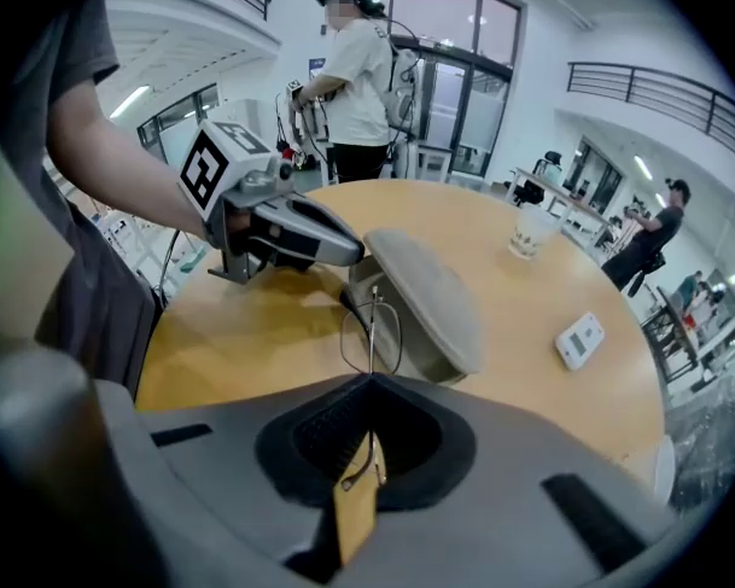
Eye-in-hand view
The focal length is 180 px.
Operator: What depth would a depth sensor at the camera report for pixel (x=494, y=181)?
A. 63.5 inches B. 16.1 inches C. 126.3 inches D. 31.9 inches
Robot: C
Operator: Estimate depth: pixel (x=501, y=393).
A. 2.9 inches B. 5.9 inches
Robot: B
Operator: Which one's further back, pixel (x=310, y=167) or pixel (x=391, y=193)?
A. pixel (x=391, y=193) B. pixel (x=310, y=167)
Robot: B
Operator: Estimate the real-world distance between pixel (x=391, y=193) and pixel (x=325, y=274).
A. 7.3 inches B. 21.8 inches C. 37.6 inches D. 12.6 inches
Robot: D
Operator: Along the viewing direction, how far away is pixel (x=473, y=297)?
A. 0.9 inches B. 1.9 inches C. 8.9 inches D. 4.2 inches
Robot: C
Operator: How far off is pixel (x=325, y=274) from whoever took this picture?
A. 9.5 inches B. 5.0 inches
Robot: A
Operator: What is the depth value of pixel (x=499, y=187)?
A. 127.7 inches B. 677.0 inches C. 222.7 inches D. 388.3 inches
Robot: A
